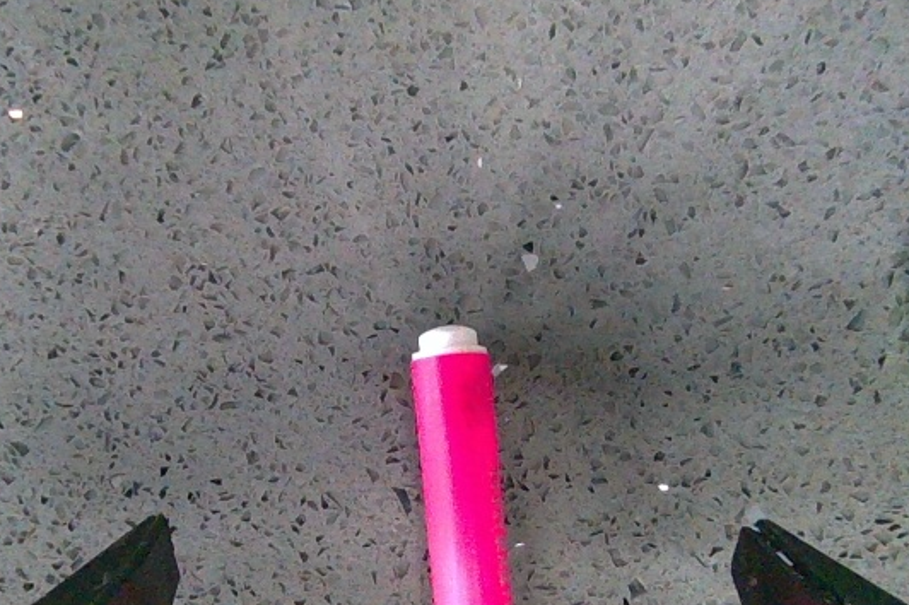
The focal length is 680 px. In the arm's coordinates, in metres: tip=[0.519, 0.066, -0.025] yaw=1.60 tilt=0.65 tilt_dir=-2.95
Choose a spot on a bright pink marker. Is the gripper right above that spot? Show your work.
Bright pink marker: at (467, 566)
Where the gripper would land: (444, 522)
Gap right in the picture ≈ 0.005 m
Gap up in the picture ≈ -0.008 m
Picture right, in the arm's axes = (cos(yaw), sin(yaw)) = (cos(1.60), sin(1.60)) = (-0.029, 1.000)
Picture up, in the arm's axes = (-sin(yaw), cos(yaw)) = (-1.000, -0.029)
Move = gap right * picture right + gap up * picture up = 0.005 * (-0.029, 1.000) + (-0.008) * (-1.000, -0.029) = (0.008, 0.005) m
Goal = tip + move = (0.519, 0.066) + (0.008, 0.005) = (0.527, 0.071) m
Distance to move = sqrt(0.008^2 + 0.005^2) = 0.009 m
Lined up (within 0.02 m)? 0.009 < 0.02, so yes
